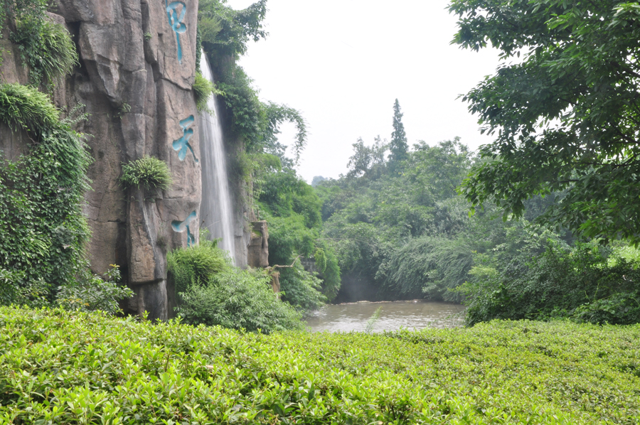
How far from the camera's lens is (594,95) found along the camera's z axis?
16.0ft

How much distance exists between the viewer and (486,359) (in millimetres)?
4375

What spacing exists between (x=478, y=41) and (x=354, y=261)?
17.1 m

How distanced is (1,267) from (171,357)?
198 inches

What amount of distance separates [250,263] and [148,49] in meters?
8.11

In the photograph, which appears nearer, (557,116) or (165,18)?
(557,116)

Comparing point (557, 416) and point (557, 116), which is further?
point (557, 116)

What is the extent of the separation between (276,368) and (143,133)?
28.1 feet

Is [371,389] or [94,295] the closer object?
[371,389]

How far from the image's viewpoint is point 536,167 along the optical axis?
19.2ft

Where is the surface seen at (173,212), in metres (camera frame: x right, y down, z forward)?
(-3.47, -0.01, 10.03)

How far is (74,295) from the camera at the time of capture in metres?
6.56

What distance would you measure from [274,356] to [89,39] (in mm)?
8592

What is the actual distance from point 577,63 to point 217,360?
202 inches

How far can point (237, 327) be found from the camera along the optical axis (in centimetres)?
844

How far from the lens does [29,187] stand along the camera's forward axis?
6664 mm

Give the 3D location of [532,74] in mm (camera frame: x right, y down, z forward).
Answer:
(3081, -2008, 6164)

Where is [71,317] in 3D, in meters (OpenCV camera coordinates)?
(-1.91, 0.80, 3.26)

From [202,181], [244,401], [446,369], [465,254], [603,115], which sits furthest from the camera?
[465,254]

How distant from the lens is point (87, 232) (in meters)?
7.48

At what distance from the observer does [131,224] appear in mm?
8891

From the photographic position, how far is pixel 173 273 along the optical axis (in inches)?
366

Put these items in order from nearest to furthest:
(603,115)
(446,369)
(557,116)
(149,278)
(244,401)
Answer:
(244,401)
(446,369)
(603,115)
(557,116)
(149,278)
